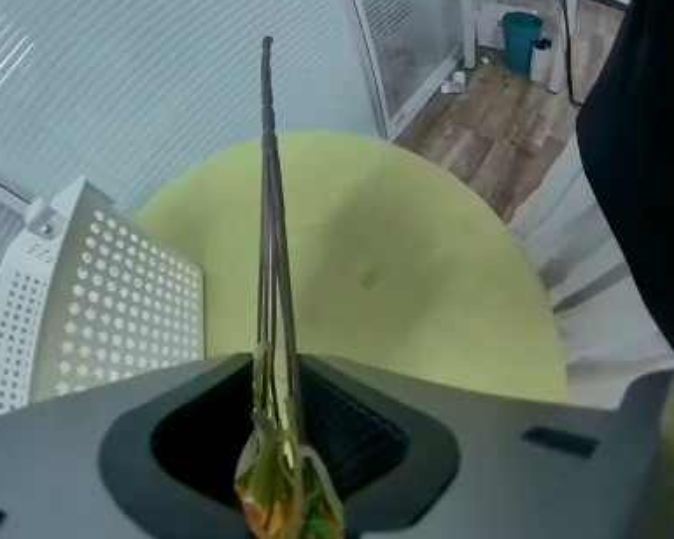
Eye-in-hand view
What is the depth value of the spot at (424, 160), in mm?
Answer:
The depth is 328mm.
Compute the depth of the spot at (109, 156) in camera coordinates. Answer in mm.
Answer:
I'd estimate 433mm.
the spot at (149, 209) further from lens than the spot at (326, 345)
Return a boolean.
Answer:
True
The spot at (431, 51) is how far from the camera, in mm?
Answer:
Its depth is about 1089mm.
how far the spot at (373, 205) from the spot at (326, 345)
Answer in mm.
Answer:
About 173mm apart.
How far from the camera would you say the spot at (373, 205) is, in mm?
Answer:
Somewhere near 323mm.
